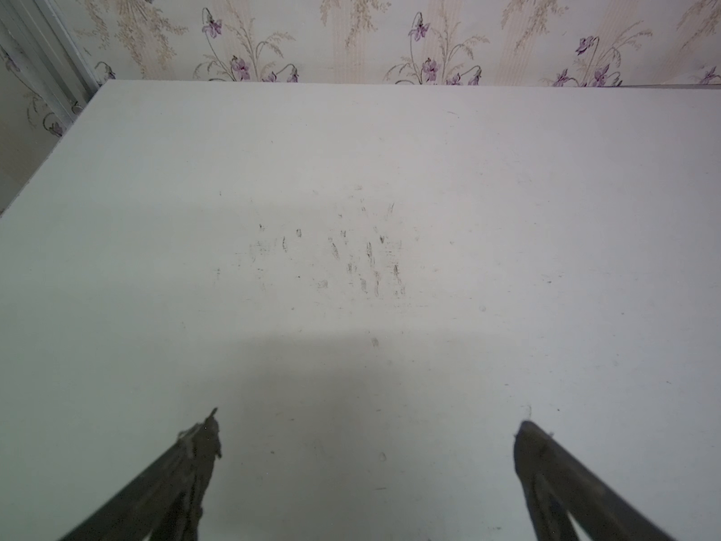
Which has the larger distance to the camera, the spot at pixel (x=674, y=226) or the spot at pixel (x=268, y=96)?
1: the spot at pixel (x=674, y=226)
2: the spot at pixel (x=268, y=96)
2
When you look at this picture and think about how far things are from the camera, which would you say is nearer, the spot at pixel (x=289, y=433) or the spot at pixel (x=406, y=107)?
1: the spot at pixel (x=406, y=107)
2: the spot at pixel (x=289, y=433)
2
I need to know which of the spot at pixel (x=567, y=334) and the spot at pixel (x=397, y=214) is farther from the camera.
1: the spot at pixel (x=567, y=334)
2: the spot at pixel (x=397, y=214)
2
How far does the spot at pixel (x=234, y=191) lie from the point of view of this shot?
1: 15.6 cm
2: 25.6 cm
2
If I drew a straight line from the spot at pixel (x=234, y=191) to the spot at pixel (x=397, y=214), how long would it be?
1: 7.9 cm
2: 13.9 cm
2
